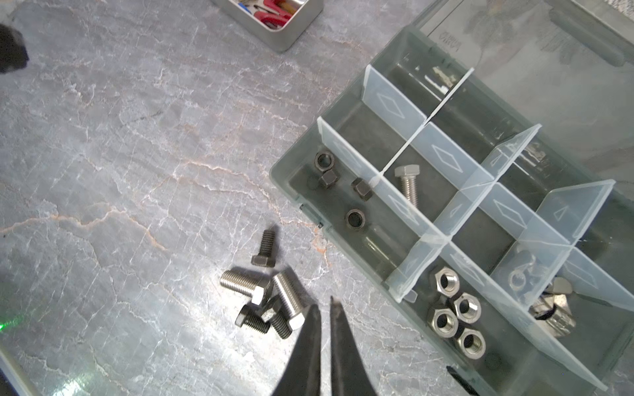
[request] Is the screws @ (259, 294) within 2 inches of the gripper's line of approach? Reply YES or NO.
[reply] NO
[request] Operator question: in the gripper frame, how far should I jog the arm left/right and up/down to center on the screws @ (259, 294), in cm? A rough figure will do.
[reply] left 6 centimetres, down 9 centimetres
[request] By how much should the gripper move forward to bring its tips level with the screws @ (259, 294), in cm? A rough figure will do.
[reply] 8 centimetres
